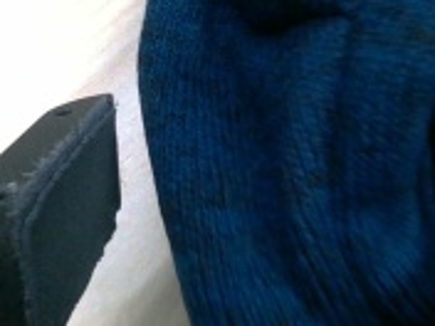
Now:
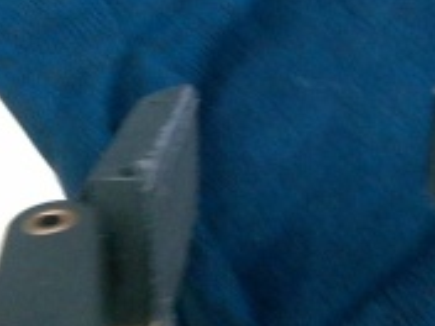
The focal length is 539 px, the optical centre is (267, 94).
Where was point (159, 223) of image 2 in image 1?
on the gripper
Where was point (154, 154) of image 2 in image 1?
on the gripper
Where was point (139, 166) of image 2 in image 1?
on the gripper
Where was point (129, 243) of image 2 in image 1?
on the gripper
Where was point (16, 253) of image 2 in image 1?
on the gripper
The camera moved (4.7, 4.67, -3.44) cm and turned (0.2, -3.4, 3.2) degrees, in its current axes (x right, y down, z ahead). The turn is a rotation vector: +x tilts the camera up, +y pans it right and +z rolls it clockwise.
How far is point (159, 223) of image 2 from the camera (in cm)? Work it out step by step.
Same point in image 1: it moves with the camera, so can't triangulate
Depth ≈ 7.4 cm
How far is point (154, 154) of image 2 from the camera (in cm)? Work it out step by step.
Same point in image 1: it moves with the camera, so can't triangulate
Depth ≈ 7.7 cm
